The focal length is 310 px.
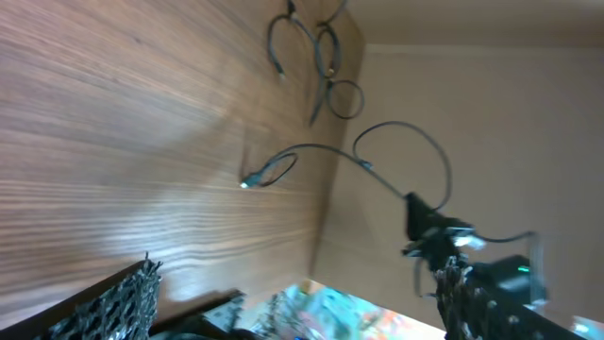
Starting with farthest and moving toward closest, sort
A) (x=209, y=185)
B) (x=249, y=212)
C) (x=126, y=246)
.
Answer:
1. (x=249, y=212)
2. (x=209, y=185)
3. (x=126, y=246)

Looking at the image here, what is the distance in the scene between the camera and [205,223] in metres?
0.531

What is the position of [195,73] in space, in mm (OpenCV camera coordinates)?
(-157, -144, 448)

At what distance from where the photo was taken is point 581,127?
70.2 centimetres

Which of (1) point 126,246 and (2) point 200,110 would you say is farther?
(2) point 200,110

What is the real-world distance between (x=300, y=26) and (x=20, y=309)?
0.635 m

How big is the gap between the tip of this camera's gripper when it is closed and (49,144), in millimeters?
344

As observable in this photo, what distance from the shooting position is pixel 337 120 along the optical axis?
3.002 ft

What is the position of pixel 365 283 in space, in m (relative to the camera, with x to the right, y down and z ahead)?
(0.191, 0.341, 0.925)

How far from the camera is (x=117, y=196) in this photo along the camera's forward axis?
38.6 centimetres

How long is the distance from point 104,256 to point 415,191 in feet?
2.465

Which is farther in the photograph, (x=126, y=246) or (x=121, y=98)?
(x=126, y=246)

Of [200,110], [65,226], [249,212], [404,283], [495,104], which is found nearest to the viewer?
[65,226]

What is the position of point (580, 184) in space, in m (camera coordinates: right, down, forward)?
(0.637, 0.031, 0.693)

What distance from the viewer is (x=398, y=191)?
897mm

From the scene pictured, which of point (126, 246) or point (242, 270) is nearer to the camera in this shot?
point (126, 246)

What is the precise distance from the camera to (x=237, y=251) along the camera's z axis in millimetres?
631

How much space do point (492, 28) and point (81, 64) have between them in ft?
2.787

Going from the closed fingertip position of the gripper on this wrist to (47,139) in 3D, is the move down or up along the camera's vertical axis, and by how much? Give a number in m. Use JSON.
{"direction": "up", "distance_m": 0.066}

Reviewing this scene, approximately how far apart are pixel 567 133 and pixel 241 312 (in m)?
0.855

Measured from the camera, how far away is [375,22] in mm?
849

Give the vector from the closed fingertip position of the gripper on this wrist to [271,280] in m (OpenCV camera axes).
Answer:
(-0.079, 0.247, 0.686)

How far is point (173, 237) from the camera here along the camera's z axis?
477 millimetres

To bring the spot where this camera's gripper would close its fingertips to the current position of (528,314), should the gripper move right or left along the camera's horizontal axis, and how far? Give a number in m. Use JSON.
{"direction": "right", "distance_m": 0.049}

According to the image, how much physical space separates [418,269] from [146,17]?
84.4cm

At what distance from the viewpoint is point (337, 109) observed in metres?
0.898

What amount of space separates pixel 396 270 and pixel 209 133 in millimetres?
670
